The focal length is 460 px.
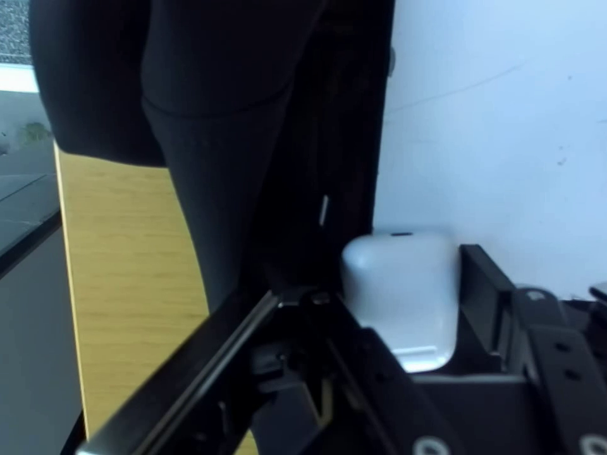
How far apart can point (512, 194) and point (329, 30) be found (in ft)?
0.303

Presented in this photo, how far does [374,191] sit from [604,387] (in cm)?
10.2

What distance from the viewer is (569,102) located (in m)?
0.167

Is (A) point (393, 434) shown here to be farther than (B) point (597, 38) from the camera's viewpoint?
No

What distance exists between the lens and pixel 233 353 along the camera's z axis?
0.101m

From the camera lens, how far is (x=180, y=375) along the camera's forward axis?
0.310ft

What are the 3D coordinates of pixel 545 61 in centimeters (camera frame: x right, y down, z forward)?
(8.6, -5.9, 16.1)

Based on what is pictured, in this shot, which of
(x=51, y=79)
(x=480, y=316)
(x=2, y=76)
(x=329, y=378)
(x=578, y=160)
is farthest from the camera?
(x=2, y=76)

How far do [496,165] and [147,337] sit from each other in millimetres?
161

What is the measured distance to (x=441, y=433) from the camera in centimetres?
7.1

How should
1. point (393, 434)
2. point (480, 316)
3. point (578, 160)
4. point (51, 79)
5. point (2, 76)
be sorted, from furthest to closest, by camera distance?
point (2, 76)
point (578, 160)
point (480, 316)
point (51, 79)
point (393, 434)

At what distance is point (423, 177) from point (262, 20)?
0.295 feet

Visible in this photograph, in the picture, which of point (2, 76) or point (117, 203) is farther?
point (2, 76)

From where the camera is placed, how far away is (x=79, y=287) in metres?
0.196

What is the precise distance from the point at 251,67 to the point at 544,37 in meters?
0.112

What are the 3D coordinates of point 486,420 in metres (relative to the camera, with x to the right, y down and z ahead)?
(0.034, 0.036, 0.085)

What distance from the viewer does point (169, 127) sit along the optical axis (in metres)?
0.114

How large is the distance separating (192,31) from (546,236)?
0.154 meters

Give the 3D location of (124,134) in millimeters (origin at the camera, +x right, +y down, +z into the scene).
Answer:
(-51, -27, 136)

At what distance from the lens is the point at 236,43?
4.12 inches

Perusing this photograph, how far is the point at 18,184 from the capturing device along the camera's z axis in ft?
2.645

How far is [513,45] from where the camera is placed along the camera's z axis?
0.521 ft

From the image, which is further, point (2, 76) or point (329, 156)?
point (2, 76)
